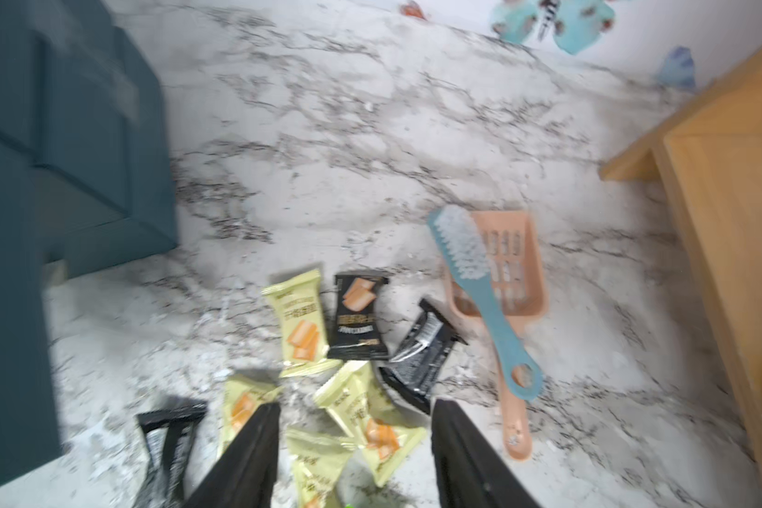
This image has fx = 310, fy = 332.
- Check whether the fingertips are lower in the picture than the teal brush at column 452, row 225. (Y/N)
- Y.
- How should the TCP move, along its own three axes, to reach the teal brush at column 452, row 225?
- Using the gripper's own axes, the move from the fingertips to the teal brush at column 452, row 225 is 0.092 m right, 0.022 m down and 0.198 m forward.
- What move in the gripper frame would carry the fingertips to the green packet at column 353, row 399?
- It's 0.003 m right, 0.134 m down and 0.116 m forward in the gripper's frame.
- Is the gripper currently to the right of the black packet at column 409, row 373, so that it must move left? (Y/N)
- N
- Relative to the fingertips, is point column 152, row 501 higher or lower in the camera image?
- Point column 152, row 501 is lower in the camera image.
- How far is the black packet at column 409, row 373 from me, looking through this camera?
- About 0.263 m from the camera.
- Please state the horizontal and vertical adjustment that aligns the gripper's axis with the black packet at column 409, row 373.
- Go 0.050 m right and 0.119 m down.
